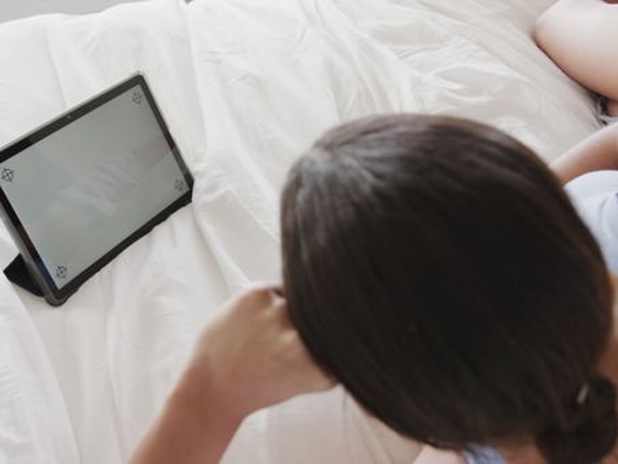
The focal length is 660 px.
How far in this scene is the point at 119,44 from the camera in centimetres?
108

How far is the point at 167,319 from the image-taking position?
778mm

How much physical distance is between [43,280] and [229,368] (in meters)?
0.35

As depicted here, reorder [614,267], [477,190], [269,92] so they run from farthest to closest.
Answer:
1. [269,92]
2. [614,267]
3. [477,190]

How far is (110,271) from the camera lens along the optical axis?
0.84 metres

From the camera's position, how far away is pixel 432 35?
117 centimetres

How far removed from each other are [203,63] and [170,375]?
55cm

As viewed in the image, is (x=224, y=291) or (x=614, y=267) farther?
(x=224, y=291)

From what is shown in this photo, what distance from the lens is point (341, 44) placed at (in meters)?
1.13

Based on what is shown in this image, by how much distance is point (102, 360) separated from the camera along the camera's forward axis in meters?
0.75

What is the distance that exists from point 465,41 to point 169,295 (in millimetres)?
700

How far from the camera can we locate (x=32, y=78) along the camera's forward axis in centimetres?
102

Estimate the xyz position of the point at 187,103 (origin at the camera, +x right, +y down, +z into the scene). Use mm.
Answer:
(-188, -198, 1025)

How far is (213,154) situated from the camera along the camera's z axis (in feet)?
3.08

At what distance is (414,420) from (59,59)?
87 centimetres

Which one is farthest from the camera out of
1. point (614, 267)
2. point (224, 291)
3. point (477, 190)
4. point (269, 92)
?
point (269, 92)

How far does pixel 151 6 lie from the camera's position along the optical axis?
3.87ft

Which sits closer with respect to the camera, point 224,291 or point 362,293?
point 362,293

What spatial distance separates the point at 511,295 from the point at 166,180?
2.09 feet

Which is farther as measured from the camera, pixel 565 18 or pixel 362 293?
pixel 565 18

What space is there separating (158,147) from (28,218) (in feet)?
0.71

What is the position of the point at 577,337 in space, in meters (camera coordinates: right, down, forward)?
(0.17, 0.07, 0.41)

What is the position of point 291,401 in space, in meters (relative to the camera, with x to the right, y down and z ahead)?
(-0.02, 0.18, 0.70)
